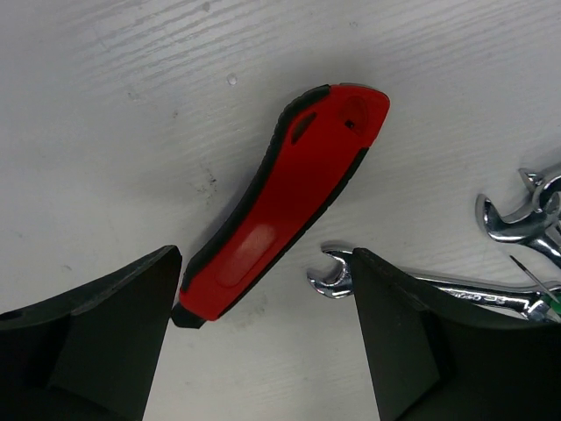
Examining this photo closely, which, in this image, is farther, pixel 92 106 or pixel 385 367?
pixel 92 106

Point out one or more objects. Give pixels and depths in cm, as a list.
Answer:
- cutter [289, 202]: 14.9 cm

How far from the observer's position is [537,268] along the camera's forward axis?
189 millimetres

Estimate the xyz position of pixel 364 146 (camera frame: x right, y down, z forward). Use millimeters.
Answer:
(35, -29, 139)

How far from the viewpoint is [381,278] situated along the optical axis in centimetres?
10.7

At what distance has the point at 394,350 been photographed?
0.10 m

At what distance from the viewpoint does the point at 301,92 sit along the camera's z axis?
149 millimetres

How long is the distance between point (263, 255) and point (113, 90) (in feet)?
0.32

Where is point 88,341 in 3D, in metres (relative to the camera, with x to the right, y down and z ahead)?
(-0.044, 0.029, 0.079)

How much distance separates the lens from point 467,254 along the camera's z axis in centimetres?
18.4

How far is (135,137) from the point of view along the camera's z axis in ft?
0.51

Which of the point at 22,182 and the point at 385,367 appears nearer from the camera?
the point at 385,367

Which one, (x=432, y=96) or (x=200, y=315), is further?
(x=200, y=315)

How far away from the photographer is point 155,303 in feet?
0.40

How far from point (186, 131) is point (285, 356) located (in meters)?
0.15

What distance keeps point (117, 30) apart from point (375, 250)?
156mm

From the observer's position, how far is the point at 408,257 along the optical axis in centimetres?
18.4

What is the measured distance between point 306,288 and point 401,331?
10.2 centimetres
